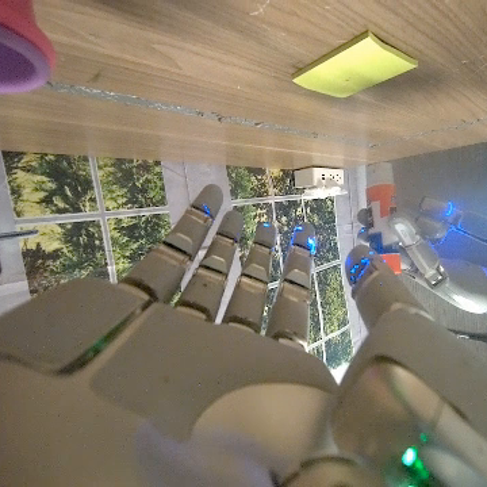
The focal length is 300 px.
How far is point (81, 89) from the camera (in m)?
0.27
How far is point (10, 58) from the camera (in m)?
0.13
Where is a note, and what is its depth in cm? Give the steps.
Position in the image: (355, 66)
Opposite edges: (302, 87), (394, 48)
Size in pixels = √((394 − 302)² + (87 − 48)²) = 100 px
Actual size ≈ 8.2 cm
Distance = focal length × actual size ÷ size in pixels = 300 × 8.2 ÷ 100 = 24.6 cm
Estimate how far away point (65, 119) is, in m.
0.33
